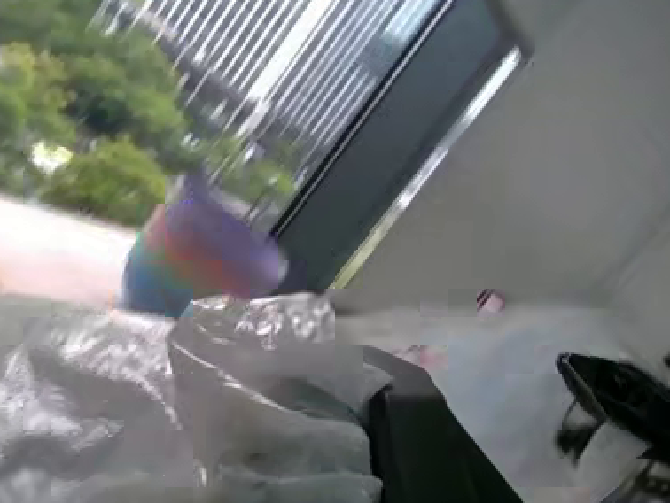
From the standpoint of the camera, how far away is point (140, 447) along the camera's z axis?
7.3cm

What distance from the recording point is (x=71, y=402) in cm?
8.3

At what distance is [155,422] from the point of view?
0.244 feet

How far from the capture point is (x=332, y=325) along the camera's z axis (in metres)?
0.09

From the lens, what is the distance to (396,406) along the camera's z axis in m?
0.07

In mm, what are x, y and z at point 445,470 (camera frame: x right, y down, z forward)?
(11, 21, 66)

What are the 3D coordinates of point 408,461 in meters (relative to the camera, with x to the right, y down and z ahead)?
(0.007, 0.020, 0.066)

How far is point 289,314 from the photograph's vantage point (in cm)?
8.5

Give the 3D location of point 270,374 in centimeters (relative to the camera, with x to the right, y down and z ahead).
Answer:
(-0.7, 1.4, 7.6)

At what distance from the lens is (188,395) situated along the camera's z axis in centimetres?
7.5

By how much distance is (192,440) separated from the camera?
0.233 feet

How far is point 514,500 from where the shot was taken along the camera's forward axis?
6.7 centimetres
